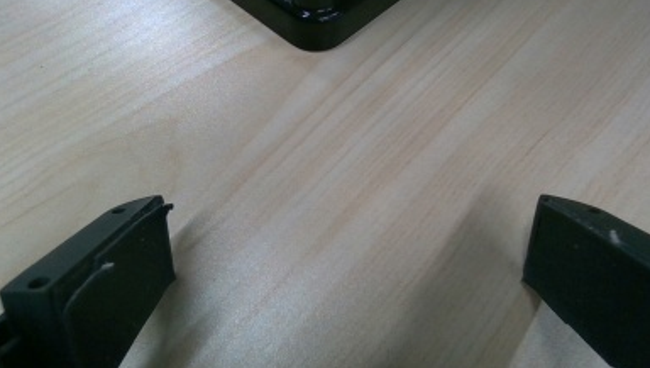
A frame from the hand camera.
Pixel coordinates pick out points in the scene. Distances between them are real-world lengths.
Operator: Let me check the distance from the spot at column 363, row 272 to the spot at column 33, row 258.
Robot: 0.089 metres.
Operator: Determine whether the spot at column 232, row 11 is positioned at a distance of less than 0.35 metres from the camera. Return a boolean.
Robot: True
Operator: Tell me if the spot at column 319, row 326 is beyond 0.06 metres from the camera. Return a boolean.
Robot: True
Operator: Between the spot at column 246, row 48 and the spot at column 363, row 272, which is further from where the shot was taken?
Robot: The spot at column 246, row 48.
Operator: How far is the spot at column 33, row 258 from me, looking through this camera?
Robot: 0.095 metres.
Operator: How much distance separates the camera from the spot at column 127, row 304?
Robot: 0.067 metres.
